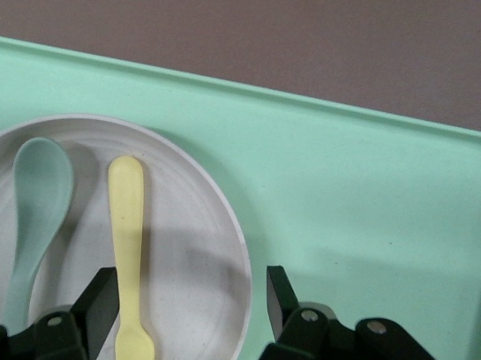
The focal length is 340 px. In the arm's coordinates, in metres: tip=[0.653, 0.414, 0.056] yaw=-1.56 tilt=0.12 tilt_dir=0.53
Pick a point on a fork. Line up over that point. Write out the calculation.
Fork: at (129, 243)
Spot straight below the gripper: (202, 249)
Offset right in the image: about -0.044 m
Offset up in the image: about 0.007 m
Image right, in the arm's axes = (cos(yaw), sin(yaw)) = (cos(-1.56), sin(-1.56)) = (0.011, -1.000)
Image up, in the arm's axes = (-sin(yaw), cos(yaw)) = (1.000, 0.011)
Move = offset right * image right + offset up * image up = -0.044 * (0.011, -1.000) + 0.007 * (1.000, 0.011) = (0.007, 0.044) m
Target = tip + move = (0.653, 0.414) + (0.007, 0.044) = (0.660, 0.458) m
Distance to move = sqrt(0.007^2 + 0.044^2) = 0.045 m
Already lined up (within 0.02 m)? 0.045 >= 0.02, so no
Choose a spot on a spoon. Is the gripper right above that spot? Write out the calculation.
Spoon: at (34, 206)
Spot straight below the gripper: (202, 249)
Offset right in the image: about -0.103 m
Offset up in the image: about 0.029 m
Image right, in the arm's axes = (cos(yaw), sin(yaw)) = (cos(-1.56), sin(-1.56)) = (0.011, -1.000)
Image up, in the arm's axes = (-sin(yaw), cos(yaw)) = (1.000, 0.011)
Move = offset right * image right + offset up * image up = -0.103 * (0.011, -1.000) + 0.029 * (1.000, 0.011) = (0.028, 0.103) m
Target = tip + move = (0.653, 0.414) + (0.028, 0.103) = (0.681, 0.517) m
Distance to move = sqrt(0.028^2 + 0.103^2) = 0.107 m
Lined up (within 0.02 m)? 0.107 >= 0.02, so no
